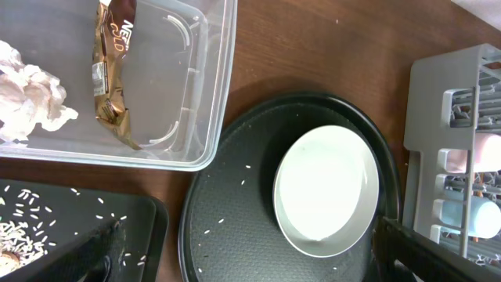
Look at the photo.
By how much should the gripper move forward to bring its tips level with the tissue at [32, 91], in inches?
About 5.3in.
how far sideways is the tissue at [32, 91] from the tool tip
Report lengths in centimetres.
18.1cm left.
